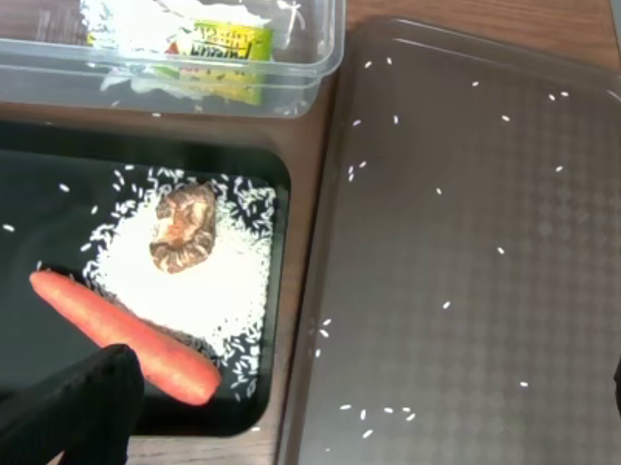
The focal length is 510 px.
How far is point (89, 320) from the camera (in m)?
0.315
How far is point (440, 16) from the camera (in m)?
0.462
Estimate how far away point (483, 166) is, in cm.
42.8
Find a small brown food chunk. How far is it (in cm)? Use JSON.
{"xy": [181, 245], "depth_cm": 33.6}
